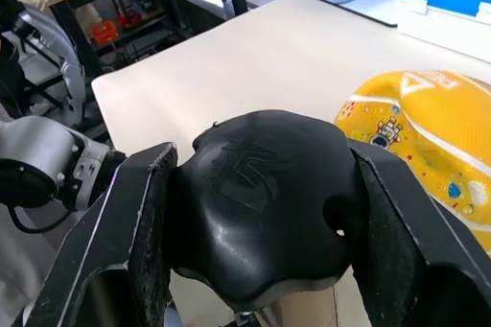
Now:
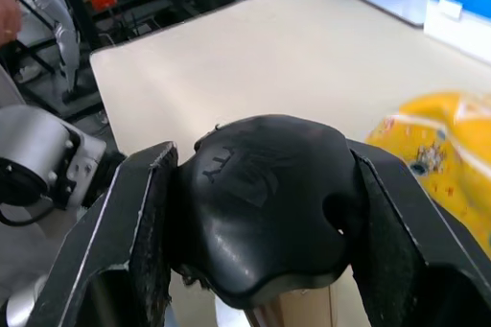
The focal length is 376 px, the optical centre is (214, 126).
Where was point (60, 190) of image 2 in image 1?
[68, 189]
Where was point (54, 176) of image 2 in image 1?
[62, 177]
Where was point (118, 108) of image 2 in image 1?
[119, 126]
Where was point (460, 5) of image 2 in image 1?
[425, 1]
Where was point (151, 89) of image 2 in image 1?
[148, 106]
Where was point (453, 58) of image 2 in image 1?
[426, 51]
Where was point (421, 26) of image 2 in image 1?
[395, 25]
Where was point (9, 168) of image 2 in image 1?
[21, 169]
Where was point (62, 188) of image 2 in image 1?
[70, 187]
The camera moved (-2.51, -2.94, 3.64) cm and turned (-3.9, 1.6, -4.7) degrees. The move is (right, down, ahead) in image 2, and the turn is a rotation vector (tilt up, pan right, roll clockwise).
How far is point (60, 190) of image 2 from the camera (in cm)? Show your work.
In image 1: (68, 189)
Lens distortion: small
Without the rotation = (68, 189) rotated by (3.9, -1.6, 4.7) degrees = (53, 151)
Parallax in y = 151 - 190 = -39 px
Pixels from centre = 151 - 126 = 25 px
Depth = (focal length * move down - pixels from centre * move ahead) / parallax = (376 * (-2.94) - 25 * 3.64) / (-39) = (-1105.44 - 91) / (-39) = -1196.44 / (-39) = 30.7 cm
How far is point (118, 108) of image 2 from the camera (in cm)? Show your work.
In image 1: (119, 126)
Lens distortion: small
Without the rotation = (119, 126) rotated by (3.9, -1.6, 4.7) degrees = (109, 92)
Parallax in y = 92 - 108 = -16 px
Pixels from centre = 92 - 126 = -34 px
Depth = (focal length * move down - pixels from centre * move ahead) / parallax = (376 * (-2.94) - (-34) * 3.64) / (-16) = (-1105.44 - (-123.76)) / (-16) = -981.68 / (-16) = 61.4 cm
